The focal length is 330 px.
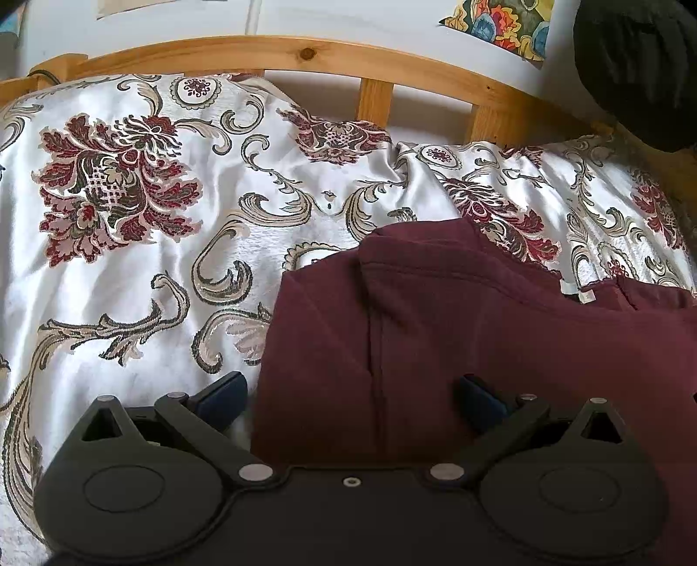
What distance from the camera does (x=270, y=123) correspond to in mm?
335

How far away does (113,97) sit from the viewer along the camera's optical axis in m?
0.209

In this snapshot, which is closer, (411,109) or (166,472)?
(166,472)

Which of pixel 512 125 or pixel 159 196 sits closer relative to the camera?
pixel 159 196

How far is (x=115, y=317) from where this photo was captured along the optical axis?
0.134m

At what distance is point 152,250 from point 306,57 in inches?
13.81

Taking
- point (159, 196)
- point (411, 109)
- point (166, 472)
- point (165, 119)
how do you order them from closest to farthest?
point (166, 472) < point (159, 196) < point (165, 119) < point (411, 109)

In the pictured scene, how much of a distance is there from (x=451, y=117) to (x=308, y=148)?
251 mm

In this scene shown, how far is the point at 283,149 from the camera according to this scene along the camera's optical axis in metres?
0.333

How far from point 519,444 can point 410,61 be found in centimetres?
48.5

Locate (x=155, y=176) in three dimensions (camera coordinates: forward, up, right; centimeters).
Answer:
(22.1, 10.4, -16.6)

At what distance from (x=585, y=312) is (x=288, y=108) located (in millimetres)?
400

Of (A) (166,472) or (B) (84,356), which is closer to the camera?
(A) (166,472)

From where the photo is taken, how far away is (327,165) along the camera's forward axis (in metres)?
0.325

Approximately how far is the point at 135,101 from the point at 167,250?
198 millimetres

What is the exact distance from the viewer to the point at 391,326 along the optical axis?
0.529 ft

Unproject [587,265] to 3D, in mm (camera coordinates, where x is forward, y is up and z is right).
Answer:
(263, 35, 234)

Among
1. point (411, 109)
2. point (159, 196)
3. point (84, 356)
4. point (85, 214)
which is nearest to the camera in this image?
point (84, 356)

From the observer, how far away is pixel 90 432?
2.55 inches

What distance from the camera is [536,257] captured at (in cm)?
25.6

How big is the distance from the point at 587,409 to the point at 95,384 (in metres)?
0.182

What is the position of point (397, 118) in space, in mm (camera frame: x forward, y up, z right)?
(434, 276, 68)

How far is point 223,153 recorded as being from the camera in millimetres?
293
